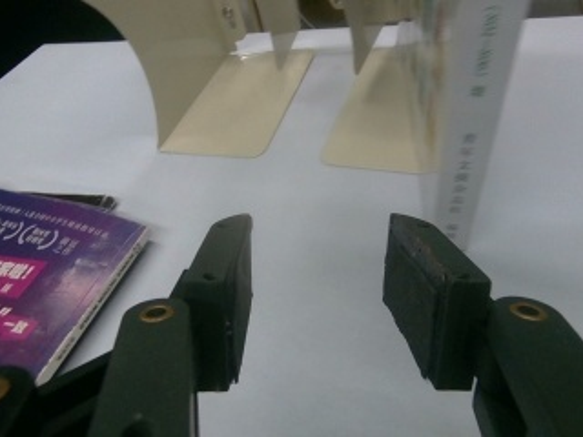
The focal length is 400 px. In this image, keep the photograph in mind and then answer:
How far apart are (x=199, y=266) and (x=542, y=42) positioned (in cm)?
31.1

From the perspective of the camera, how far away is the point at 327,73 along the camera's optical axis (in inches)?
12.03

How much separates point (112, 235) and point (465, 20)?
0.626ft

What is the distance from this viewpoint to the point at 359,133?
255 mm

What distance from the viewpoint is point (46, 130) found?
1.129ft

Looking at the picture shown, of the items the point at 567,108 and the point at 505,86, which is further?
the point at 567,108

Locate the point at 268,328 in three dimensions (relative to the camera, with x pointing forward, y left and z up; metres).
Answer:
(0.185, 0.011, -0.052)

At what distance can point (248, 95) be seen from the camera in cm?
30.8

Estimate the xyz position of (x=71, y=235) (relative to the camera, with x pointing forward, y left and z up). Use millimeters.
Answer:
(216, 122, -10)

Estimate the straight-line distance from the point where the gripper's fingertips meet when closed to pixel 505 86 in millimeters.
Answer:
78

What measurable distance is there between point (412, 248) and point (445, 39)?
0.271 ft

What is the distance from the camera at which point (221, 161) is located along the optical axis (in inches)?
10.57

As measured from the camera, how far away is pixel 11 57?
119.7 centimetres

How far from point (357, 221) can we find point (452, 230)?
1.96 inches

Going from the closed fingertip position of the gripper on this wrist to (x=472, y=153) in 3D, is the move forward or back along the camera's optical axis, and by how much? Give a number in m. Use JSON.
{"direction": "forward", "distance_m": 0.034}

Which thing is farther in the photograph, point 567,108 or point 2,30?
point 2,30

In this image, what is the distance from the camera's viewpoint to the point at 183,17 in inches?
11.91

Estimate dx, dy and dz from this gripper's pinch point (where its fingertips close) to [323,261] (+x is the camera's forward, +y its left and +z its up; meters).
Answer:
(0.090, -0.009, -0.015)

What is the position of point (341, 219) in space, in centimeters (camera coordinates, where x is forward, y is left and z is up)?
(21.7, -2.7, -0.1)

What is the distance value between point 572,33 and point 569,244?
18.6 centimetres

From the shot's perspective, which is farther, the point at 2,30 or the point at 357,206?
the point at 2,30

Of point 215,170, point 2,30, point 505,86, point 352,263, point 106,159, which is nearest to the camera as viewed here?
point 505,86

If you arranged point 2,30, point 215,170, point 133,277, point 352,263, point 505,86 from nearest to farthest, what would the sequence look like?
point 505,86 → point 352,263 → point 133,277 → point 215,170 → point 2,30

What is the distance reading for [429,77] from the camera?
17.3 centimetres

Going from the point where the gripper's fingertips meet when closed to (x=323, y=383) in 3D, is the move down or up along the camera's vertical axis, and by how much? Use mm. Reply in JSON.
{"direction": "down", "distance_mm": 62}

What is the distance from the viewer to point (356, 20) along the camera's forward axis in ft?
0.838

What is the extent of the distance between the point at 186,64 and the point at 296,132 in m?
0.114
